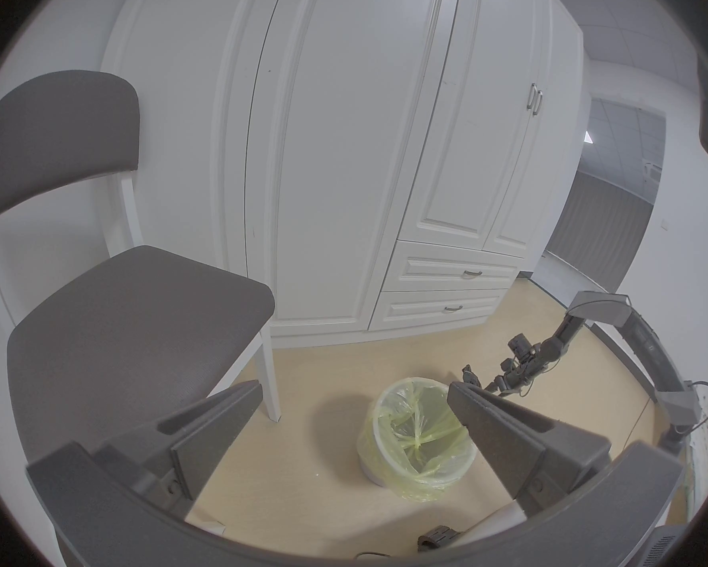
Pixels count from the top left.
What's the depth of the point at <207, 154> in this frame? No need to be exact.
32 cm
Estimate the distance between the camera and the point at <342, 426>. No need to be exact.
52 cm
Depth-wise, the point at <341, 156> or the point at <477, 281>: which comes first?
the point at <341, 156>
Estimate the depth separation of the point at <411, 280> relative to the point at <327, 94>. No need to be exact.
36 cm
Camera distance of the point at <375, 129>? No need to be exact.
39 cm
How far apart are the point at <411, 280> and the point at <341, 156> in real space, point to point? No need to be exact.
45 cm
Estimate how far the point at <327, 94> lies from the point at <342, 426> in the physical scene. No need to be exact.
82 cm
